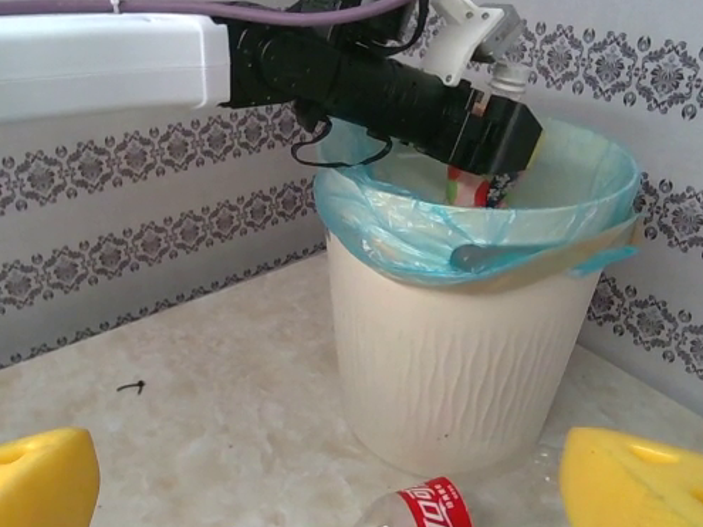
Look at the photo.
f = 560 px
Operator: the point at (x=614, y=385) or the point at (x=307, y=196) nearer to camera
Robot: Between the point at (x=614, y=385) and the point at (x=307, y=196), the one closer to the camera is the point at (x=614, y=385).
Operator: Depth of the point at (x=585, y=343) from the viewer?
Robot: The picture puts the point at (x=585, y=343) at a depth of 0.730 m.
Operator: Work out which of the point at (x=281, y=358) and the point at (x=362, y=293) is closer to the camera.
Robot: In the comparison between the point at (x=281, y=358) and the point at (x=362, y=293), the closer to the camera is the point at (x=362, y=293).
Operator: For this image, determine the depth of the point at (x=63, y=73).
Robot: From the look of it, the point at (x=63, y=73) is 0.289 m from the camera.
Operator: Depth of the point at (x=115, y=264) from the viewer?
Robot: Measured from the camera, the point at (x=115, y=264) is 0.774 m away.
